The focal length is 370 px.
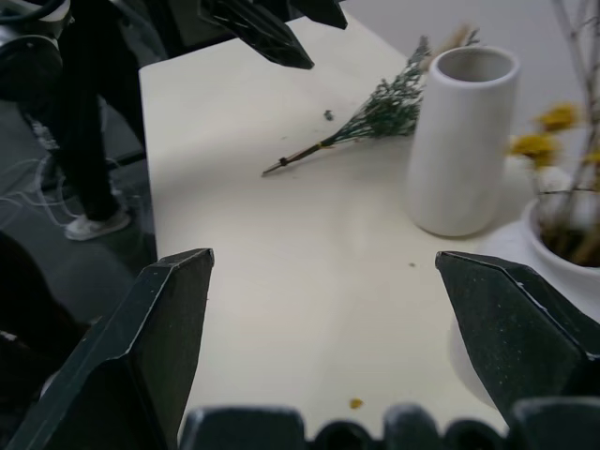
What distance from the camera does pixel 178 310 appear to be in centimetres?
7.5

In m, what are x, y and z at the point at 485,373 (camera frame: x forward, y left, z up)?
(0.082, -0.042, -0.033)

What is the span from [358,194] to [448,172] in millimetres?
113

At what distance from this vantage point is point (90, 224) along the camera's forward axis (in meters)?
1.378

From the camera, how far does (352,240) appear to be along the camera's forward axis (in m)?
0.347

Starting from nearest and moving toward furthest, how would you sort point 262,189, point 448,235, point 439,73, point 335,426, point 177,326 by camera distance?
1. point 335,426
2. point 177,326
3. point 439,73
4. point 448,235
5. point 262,189

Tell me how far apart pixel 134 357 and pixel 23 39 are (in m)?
0.351

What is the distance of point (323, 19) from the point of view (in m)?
0.279

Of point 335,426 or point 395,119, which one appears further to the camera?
point 395,119

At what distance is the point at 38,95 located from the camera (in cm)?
31.7

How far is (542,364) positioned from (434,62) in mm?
247

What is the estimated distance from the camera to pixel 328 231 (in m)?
0.358

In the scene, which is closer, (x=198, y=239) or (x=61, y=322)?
(x=198, y=239)

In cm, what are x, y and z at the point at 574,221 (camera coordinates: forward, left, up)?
(17.9, -13.6, 0.1)

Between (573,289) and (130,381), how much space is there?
0.606ft

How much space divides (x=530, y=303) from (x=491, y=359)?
1.9 centimetres

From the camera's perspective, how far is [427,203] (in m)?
0.318

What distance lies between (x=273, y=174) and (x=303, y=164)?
37mm

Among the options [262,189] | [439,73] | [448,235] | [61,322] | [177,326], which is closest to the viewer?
[177,326]

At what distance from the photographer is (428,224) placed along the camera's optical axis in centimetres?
33.1

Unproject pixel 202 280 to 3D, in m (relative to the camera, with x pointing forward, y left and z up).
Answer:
(0.095, 0.024, -0.015)

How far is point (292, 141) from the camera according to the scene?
45.5cm
